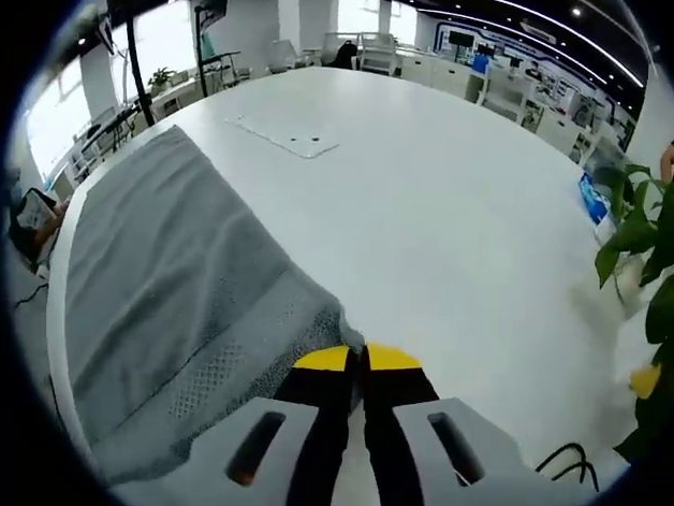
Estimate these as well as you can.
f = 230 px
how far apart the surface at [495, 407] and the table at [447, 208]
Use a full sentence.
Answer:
The actual distance between the surface at [495, 407] and the table at [447, 208] is close to 7.5 inches.
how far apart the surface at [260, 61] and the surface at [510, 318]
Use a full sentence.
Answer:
The actual distance between the surface at [260, 61] and the surface at [510, 318] is close to 150.0 inches.
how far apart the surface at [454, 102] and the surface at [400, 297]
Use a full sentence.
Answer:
The actual distance between the surface at [454, 102] and the surface at [400, 297] is close to 24.4 inches.
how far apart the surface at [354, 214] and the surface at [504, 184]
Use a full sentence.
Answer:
The actual distance between the surface at [354, 214] and the surface at [504, 184] is close to 8.9 inches.
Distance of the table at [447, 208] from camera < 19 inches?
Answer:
Yes.
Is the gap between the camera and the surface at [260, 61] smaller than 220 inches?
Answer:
Yes.
